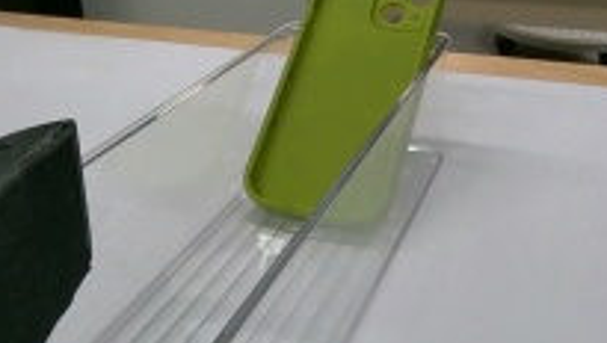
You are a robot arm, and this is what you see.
Estimate the real-world distance between the point at 407,22 and the point at 567,48. I need it in millimeters.
1837 millimeters
The point at 495,149 further away than the point at 398,255?
yes
Which one's nearer, the point at 279,152 or the point at 567,48?
the point at 279,152
